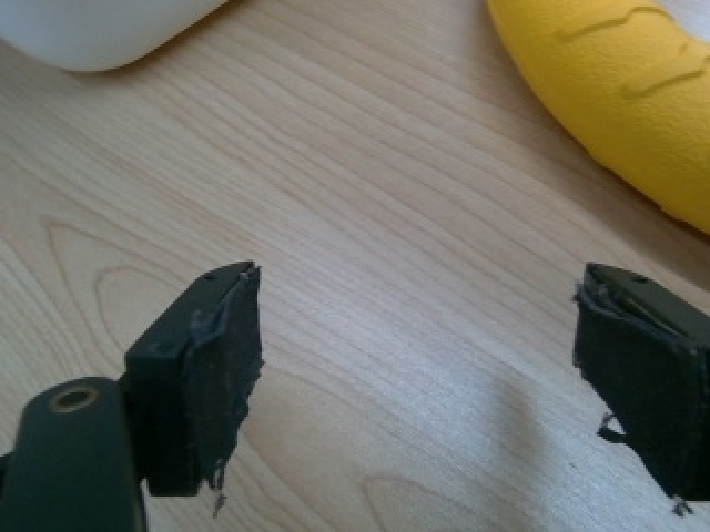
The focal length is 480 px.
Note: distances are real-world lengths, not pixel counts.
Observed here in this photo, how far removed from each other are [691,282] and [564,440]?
6.3 centimetres

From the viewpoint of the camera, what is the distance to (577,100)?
0.14 m

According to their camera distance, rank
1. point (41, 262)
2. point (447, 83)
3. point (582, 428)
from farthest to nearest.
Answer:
point (447, 83) → point (41, 262) → point (582, 428)

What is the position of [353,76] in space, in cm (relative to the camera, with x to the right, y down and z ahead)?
(0.0, -7.3, 18.5)

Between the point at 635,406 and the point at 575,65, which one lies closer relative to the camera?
the point at 635,406

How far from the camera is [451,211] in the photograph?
0.500ft

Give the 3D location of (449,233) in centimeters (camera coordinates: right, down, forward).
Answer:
(2.9, -1.0, 14.9)

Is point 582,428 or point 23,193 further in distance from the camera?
point 23,193

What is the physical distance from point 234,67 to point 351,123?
56 millimetres

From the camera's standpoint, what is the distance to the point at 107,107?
0.18 m

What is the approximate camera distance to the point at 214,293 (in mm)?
85

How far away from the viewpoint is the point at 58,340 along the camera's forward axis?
137 millimetres

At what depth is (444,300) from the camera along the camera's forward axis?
0.453ft

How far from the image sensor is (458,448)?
119 mm

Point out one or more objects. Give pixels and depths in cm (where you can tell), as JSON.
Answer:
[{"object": "white bin", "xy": [96, 27], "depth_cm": 16.9}, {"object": "yellow ring", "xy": [684, 123]}]

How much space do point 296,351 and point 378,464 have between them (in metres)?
0.04

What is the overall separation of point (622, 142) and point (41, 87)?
208 mm

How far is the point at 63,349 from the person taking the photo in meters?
0.14
